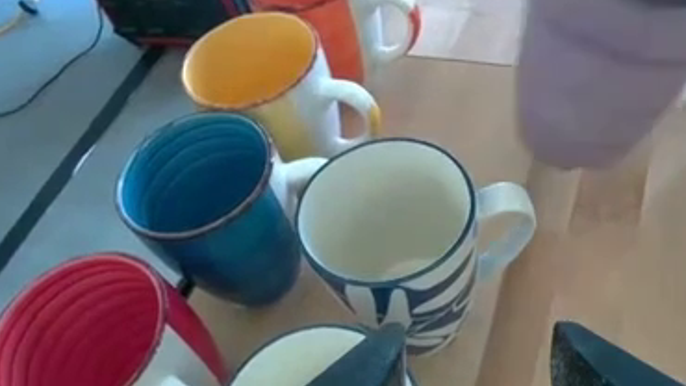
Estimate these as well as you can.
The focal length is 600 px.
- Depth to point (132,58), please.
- roughly 2.22 m
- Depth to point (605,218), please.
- roughly 0.42 m
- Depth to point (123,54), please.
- roughly 2.25 m
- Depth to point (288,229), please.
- roughly 0.35 m
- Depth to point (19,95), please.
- roughly 2.24 m
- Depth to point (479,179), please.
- roughly 0.41 m
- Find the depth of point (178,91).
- roughly 2.04 m
